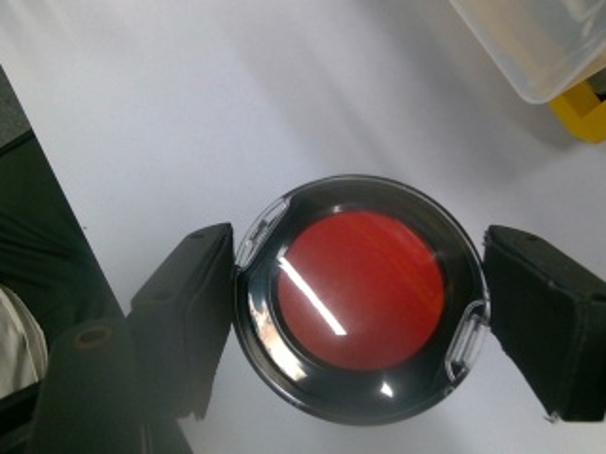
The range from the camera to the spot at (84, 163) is 287 mm.
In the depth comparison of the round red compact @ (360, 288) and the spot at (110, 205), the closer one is the round red compact @ (360, 288).
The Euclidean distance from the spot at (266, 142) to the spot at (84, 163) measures 127 mm.
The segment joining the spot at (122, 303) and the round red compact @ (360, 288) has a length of 226 mm.
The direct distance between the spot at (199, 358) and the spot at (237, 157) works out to 208 mm.
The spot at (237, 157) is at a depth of 272 mm.
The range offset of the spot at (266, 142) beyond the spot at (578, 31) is 150 mm.
